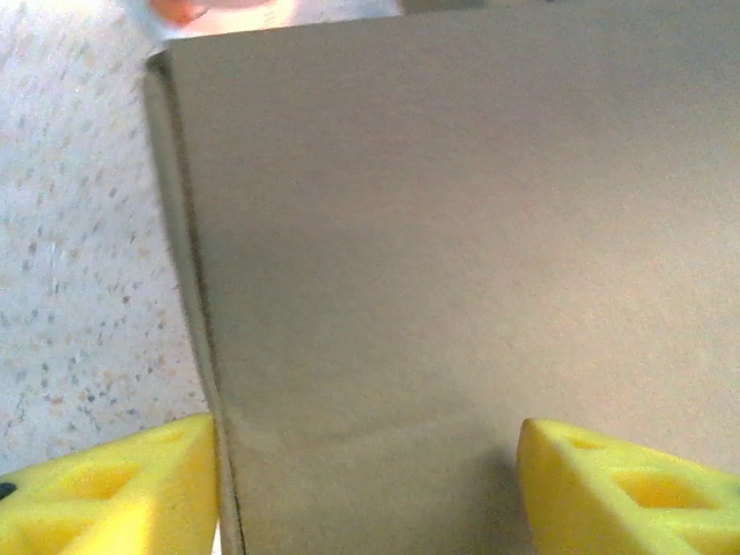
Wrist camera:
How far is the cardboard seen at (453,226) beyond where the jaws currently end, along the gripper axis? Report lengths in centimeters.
4.3
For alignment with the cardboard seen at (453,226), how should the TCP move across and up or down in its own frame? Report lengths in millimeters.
20 to the right / 31 up
